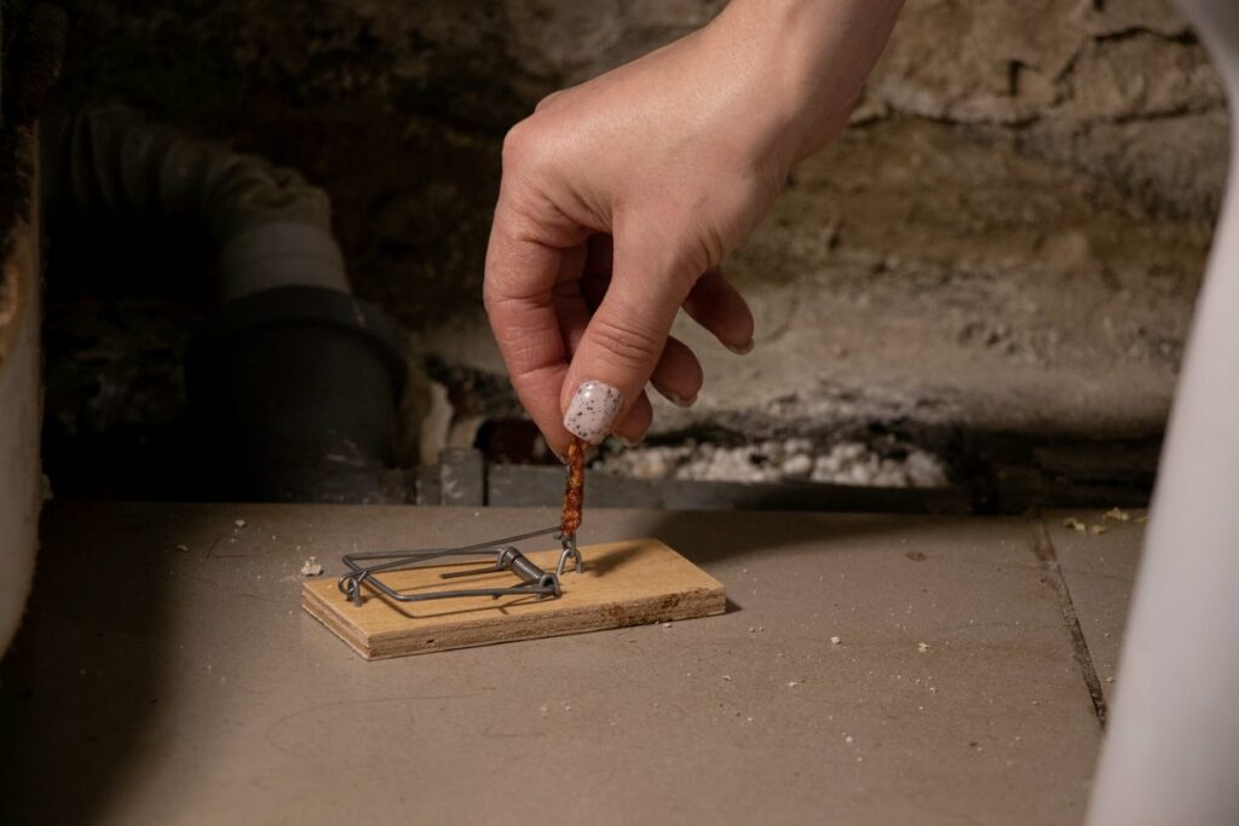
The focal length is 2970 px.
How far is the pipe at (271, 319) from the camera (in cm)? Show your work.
Edge pixels: (125, 108), (346, 501)
Actual size ~ 15.2 cm
Apparent size = sqrt((346 - 125)**2 + (501 - 108)**2) = 451 px
Depth = focal length * actual size / apparent size = 2970 * 15.2 / 451 = 100.1 cm
